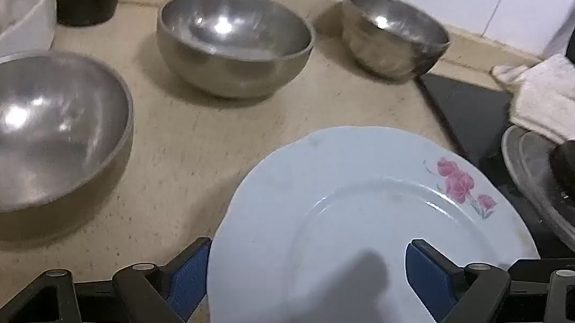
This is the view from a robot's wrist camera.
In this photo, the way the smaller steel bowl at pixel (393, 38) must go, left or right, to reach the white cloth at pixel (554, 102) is right.
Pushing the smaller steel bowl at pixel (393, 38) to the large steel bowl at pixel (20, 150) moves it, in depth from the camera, closer
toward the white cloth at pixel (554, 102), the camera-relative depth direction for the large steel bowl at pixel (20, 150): farther
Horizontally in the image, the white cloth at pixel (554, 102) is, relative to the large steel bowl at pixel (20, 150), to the right.
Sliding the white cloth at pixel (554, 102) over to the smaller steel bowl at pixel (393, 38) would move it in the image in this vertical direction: up.
